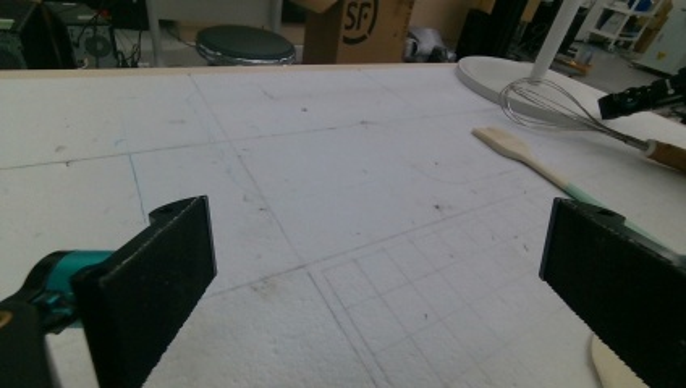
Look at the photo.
Is the spot at pixel [157, 59] located more distant from the camera compared to the spot at pixel [324, 96]?

yes

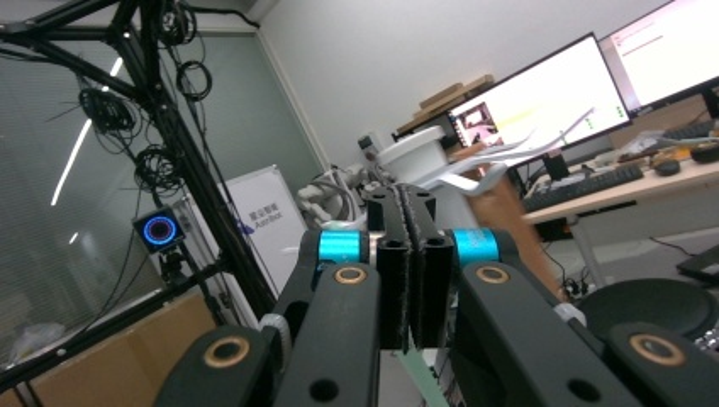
Is the spot at pixel [53, 46] located more distant from the camera compared to the spot at pixel [11, 163]?

no

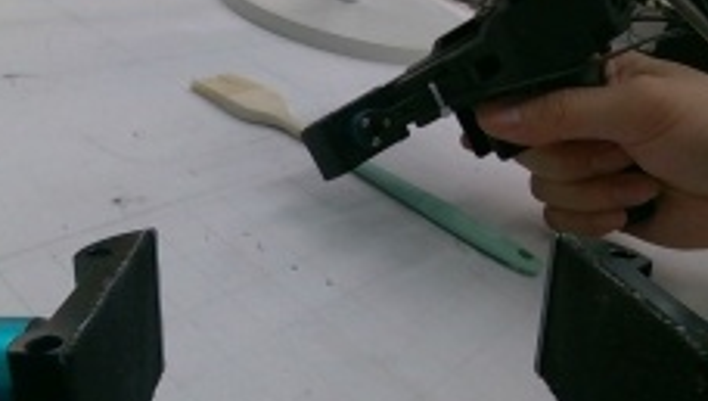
Is the spot at pixel [29, 253] located more distant from the camera compared to the spot at pixel [389, 125]?

no

